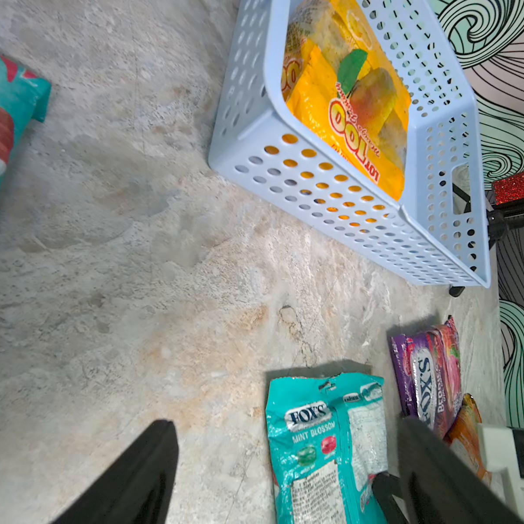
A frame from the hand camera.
The remaining forward travel before the fingers are even with the yellow bag at (345, 93) is 20.7cm.
With the gripper as reference, the teal candy bag at (325, 415) sits to the right.
Ignoring sideways offset, the teal candy bag at (325, 415) is ahead of the fingertips along the gripper's pointing direction by 9.6cm.
